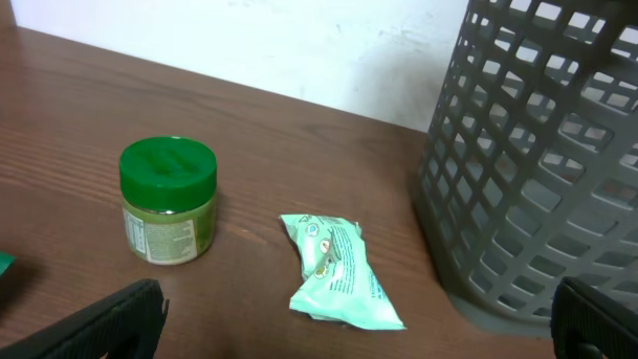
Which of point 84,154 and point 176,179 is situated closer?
point 176,179

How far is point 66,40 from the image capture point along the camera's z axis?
583 mm

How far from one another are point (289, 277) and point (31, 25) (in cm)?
64.4

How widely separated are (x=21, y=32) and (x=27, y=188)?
1.404ft

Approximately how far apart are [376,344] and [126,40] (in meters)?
0.61

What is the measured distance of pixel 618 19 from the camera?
6.17 inches

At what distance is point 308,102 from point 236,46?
150 millimetres

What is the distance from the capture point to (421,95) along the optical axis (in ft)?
1.92

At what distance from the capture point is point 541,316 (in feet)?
0.26

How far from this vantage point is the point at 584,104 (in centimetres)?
17.2

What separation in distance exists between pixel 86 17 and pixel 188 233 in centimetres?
52.2

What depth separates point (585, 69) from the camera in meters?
0.17

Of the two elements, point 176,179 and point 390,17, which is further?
point 390,17

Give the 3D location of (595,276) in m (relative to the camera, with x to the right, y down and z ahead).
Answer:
(0.185, 0.065, 0.220)

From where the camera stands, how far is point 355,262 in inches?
9.96

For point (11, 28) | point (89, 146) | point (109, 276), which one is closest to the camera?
point (109, 276)

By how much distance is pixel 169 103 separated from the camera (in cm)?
48.9

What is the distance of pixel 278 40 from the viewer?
0.56 metres

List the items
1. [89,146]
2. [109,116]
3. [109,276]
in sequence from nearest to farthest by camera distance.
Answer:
[109,276]
[89,146]
[109,116]

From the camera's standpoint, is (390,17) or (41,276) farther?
(390,17)

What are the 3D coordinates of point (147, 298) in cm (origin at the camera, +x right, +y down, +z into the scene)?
(-4.4, 3.1, 8.8)

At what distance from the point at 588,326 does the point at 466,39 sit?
0.29 meters

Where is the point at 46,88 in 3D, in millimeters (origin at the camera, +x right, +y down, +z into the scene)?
(-355, -119, 448)
